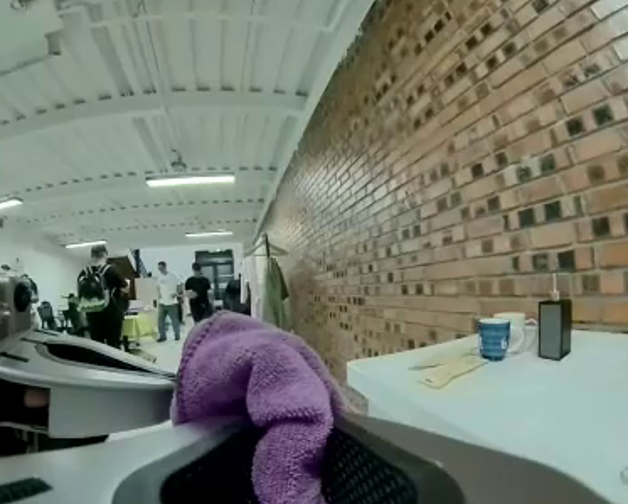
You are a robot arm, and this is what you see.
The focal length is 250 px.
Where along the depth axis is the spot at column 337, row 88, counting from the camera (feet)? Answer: 5.4ft.
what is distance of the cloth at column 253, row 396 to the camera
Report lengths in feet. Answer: 0.3ft.
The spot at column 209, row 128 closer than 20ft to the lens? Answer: Yes.
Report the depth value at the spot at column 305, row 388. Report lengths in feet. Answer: 0.3ft.
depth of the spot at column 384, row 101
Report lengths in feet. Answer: 3.8ft.
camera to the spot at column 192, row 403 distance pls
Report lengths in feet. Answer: 0.3ft.
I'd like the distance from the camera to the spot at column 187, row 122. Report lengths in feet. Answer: 8.3ft.
